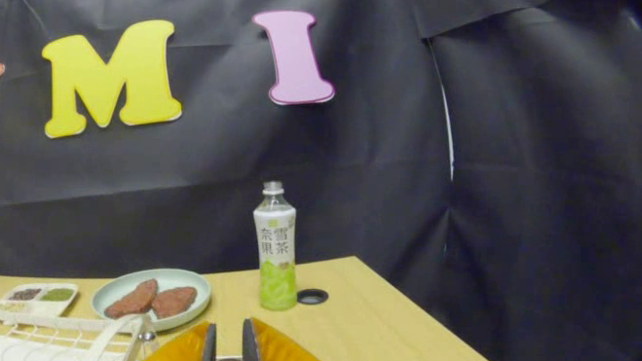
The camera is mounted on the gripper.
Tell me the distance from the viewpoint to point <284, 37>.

0.692 metres

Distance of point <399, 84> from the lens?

0.805 metres

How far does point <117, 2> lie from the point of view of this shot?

0.537 metres

